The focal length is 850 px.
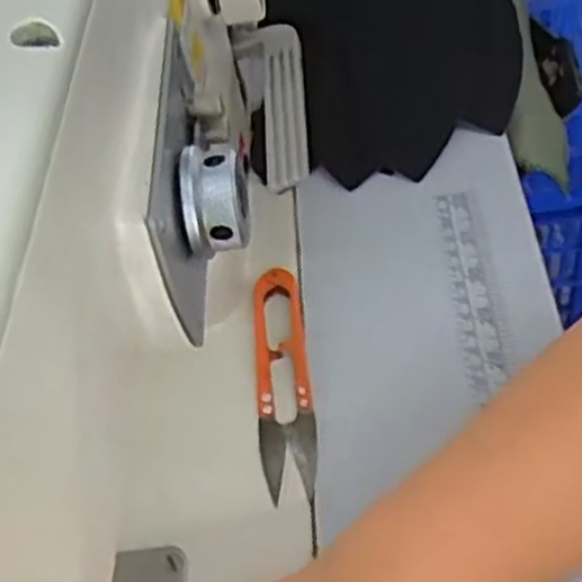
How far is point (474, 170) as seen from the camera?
1.535 feet

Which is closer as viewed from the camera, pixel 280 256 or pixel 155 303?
pixel 155 303

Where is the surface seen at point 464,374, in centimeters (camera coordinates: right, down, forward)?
(8.2, 3.9, 39.8)

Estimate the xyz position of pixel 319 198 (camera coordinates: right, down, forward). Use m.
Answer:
(0.016, -0.051, 0.466)

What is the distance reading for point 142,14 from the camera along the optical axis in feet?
0.96

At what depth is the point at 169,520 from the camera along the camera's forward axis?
378 mm

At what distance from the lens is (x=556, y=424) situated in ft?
1.01

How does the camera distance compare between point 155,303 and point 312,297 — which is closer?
point 155,303

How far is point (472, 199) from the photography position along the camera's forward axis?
45.6 centimetres

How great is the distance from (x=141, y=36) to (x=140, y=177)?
5.6 cm

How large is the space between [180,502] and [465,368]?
0.465 feet

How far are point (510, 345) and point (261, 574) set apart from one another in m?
0.15

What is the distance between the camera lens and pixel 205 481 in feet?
1.27

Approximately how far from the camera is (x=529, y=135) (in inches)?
19.57

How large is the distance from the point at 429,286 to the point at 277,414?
103 millimetres

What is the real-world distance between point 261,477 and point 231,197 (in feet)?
0.49

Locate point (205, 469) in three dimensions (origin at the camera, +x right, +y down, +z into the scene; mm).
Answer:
(-37, 79, 390)

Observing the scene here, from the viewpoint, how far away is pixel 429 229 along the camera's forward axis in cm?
45.1

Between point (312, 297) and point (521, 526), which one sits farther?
point (312, 297)

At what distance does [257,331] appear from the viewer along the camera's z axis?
0.42 meters

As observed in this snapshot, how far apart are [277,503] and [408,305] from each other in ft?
0.38
